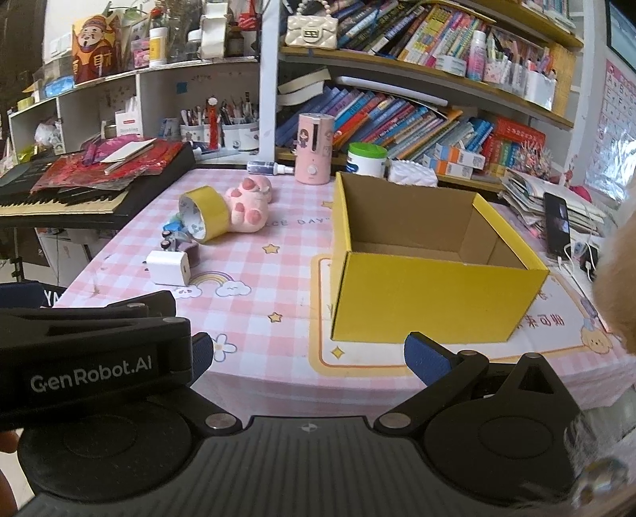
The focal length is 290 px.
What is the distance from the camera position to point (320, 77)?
67.2 cm

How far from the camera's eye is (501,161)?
2.558 feet

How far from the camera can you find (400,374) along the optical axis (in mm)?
288

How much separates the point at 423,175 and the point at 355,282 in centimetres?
52.7

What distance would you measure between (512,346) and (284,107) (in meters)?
0.76

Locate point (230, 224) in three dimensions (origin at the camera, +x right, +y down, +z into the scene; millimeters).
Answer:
(-119, -62, 454)

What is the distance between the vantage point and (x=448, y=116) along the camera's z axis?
0.70m

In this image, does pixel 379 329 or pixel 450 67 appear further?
pixel 450 67

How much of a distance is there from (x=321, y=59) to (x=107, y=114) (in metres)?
0.91

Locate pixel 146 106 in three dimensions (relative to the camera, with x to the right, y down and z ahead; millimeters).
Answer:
(-501, -492, 736)

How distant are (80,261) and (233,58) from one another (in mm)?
1063

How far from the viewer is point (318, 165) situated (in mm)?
663

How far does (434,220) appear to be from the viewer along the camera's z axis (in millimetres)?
459

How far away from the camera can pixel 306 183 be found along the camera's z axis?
687 millimetres

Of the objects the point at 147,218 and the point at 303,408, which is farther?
the point at 147,218

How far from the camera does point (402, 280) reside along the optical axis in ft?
0.87

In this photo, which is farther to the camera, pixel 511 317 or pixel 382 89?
pixel 382 89

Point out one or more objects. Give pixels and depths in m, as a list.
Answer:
- open yellow box (433, 294): 0.274 m
